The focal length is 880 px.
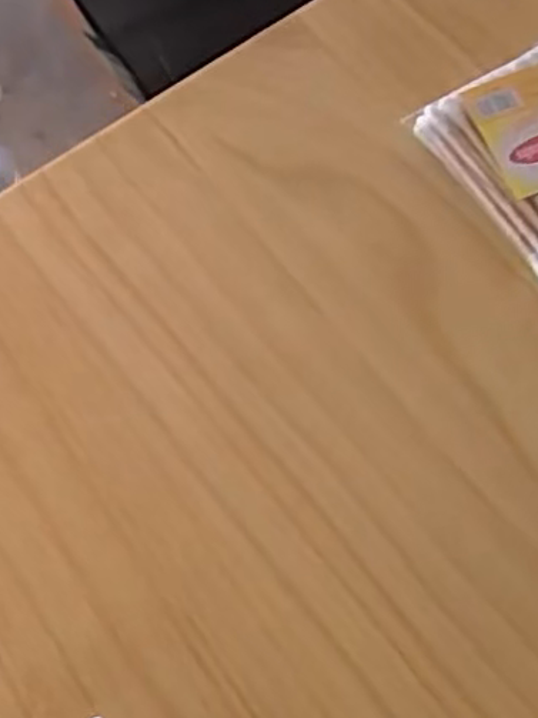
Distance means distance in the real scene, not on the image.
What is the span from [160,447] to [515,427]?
103mm

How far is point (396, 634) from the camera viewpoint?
0.237 metres

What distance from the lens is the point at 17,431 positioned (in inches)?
10.18

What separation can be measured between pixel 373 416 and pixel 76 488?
3.49 inches

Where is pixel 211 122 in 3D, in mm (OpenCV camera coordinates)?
(-20, -80, 305)

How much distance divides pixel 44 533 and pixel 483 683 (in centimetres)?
12.7

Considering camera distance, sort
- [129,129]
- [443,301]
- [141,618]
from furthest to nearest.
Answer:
1. [129,129]
2. [443,301]
3. [141,618]

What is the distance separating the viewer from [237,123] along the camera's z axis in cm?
30.6

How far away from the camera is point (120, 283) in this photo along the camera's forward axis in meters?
0.281

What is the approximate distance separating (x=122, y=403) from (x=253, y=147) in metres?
0.100

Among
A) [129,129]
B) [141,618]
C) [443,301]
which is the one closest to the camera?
[141,618]

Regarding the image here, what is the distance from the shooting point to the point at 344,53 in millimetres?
312

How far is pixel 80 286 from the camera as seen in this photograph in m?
0.281

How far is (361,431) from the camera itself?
10.15 inches

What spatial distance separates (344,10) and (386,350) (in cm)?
13.1

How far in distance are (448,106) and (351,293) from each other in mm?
69

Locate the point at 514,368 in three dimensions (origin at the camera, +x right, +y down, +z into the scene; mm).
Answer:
(73, 3, 263)

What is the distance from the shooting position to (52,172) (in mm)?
295

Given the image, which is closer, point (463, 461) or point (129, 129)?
point (463, 461)

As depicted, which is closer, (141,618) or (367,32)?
(141,618)

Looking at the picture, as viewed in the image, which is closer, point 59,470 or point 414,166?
point 59,470

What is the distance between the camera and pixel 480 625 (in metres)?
0.238

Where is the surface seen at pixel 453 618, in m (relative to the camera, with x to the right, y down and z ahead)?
(0.050, 0.071, 0.238)
